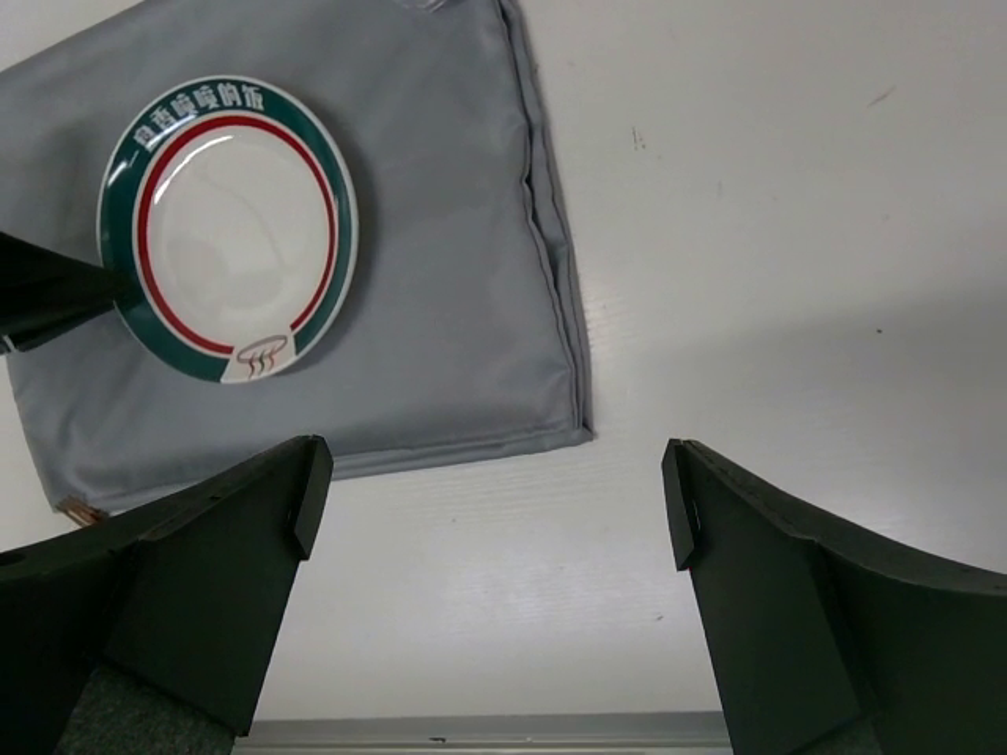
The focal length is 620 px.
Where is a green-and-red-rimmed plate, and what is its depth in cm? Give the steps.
Position in the image: (228, 203)
Edge pixels: (181, 85), (277, 371)
Apparent span = √((277 - 181)² + (371 - 85)²) = 302 px
True span ≈ 20.4 cm
Depth = focal length × true span / apparent span = 620 × 20.4 / 302 = 41.9 cm
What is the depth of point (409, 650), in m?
0.43
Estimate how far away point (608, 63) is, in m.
0.35
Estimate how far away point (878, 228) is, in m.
0.31
